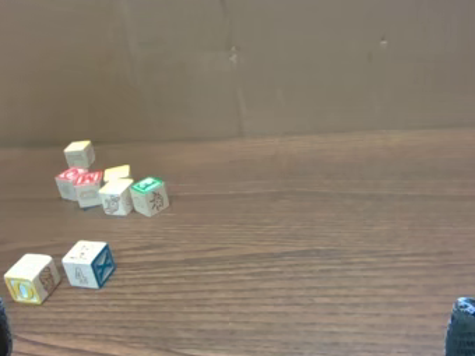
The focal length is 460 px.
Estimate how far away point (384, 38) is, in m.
0.550
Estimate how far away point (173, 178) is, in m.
0.573
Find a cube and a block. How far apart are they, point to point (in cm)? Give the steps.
Cube: at (150, 190), depth ≈ 48.9 cm
Block: at (31, 277), depth ≈ 38.6 cm
Difference across the image ≈ 10.8 cm
Depth difference = 48.9 - 38.6 = 10.3 cm
Straight-line distance = sqrt(difference across the image^2 + depth difference^2) = sqrt(10.8^2 + 10.3^2) = 14.9 cm
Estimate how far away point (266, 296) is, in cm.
36.1
